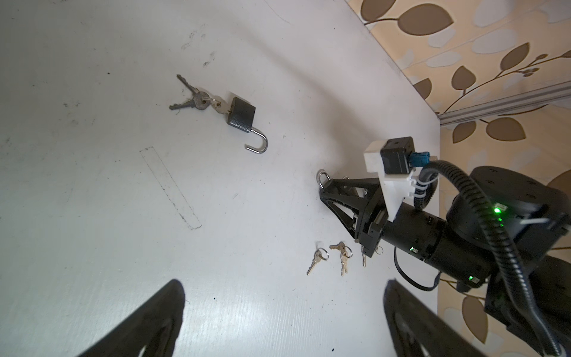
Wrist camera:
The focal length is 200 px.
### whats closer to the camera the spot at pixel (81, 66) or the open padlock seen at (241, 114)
the spot at pixel (81, 66)

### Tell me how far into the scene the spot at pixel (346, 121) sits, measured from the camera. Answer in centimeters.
38.6 centimetres

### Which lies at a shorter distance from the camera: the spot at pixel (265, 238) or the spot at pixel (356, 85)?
the spot at pixel (265, 238)

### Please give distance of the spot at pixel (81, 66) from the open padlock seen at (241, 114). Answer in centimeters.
14.2 centimetres

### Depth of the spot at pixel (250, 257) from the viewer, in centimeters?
25.1 centimetres

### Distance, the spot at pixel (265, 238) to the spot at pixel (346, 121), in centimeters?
25.8 centimetres

